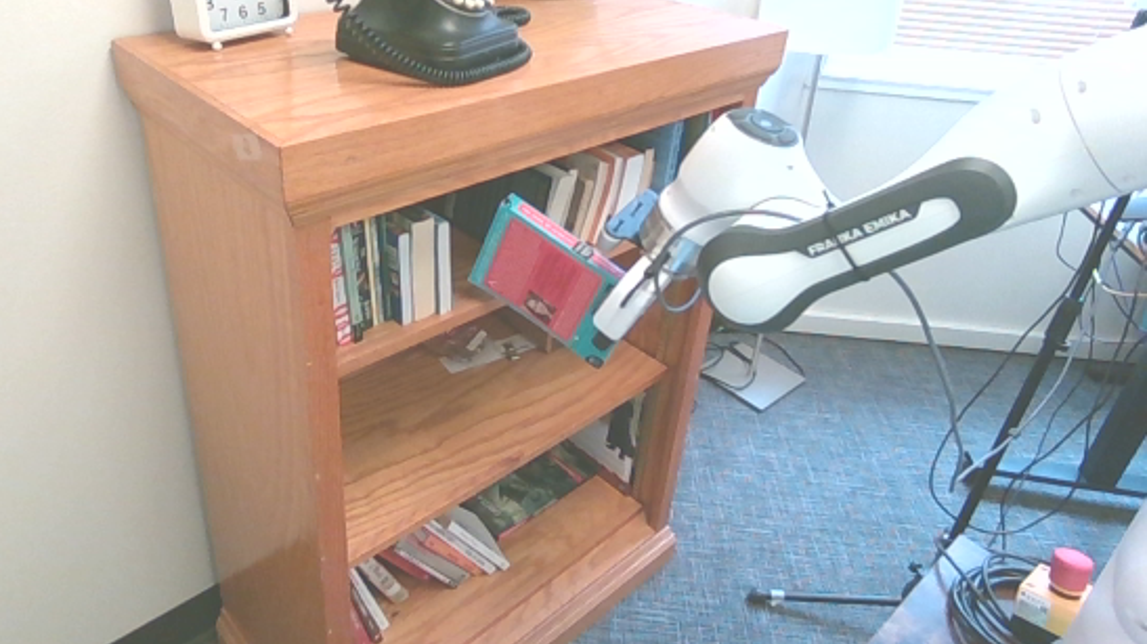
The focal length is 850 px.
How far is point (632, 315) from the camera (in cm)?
85.4
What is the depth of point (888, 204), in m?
0.642
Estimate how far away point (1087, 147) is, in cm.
58.4
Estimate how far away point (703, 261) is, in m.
0.756
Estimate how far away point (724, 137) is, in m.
0.779
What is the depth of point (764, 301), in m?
0.713
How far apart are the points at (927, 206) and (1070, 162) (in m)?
0.093
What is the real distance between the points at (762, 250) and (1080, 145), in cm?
22.9
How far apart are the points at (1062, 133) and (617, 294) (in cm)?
39.6
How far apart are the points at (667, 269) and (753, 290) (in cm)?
16.5
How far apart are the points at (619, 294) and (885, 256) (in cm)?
26.6
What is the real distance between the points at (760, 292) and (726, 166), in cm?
13.2
